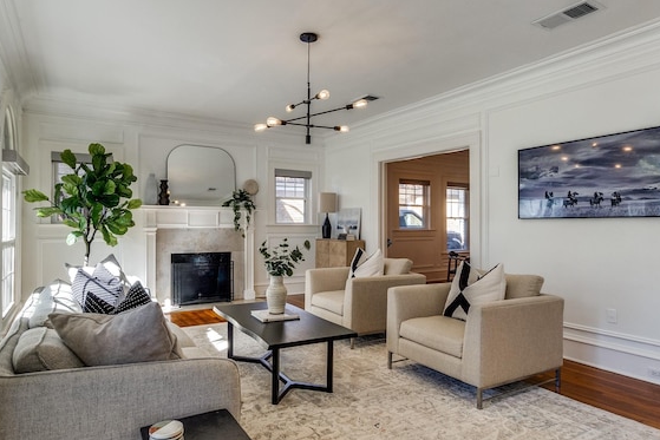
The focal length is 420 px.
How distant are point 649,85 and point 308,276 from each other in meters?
3.44

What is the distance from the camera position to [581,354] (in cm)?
382

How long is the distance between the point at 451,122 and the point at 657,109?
2033 millimetres

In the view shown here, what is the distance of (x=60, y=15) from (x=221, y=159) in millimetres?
3421

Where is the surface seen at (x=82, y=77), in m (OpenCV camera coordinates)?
(-2.63, -1.51, 4.41)

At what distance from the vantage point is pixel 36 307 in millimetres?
2345

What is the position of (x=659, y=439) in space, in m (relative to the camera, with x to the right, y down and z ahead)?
(1.84, 1.23, 2.41)

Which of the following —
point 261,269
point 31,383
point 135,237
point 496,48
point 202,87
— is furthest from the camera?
point 261,269

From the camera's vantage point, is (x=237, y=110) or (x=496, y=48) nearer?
(x=496, y=48)

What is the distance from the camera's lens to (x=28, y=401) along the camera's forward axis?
136 centimetres

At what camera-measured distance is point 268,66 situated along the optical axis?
4092 mm

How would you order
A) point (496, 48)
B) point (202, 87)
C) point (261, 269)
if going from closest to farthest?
point (496, 48), point (202, 87), point (261, 269)

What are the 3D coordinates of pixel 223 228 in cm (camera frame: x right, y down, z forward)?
(-164, 13, 641)

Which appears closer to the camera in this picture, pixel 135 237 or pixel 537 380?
pixel 537 380

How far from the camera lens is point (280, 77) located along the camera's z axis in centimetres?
439

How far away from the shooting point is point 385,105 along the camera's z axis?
18.0 feet

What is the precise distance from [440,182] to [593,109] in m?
4.85

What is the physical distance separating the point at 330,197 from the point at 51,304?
4.88 metres

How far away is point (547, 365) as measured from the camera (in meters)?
3.03

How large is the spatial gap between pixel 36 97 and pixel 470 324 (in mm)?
5418

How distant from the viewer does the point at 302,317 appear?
3394 millimetres

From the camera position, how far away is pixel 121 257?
18.4 ft
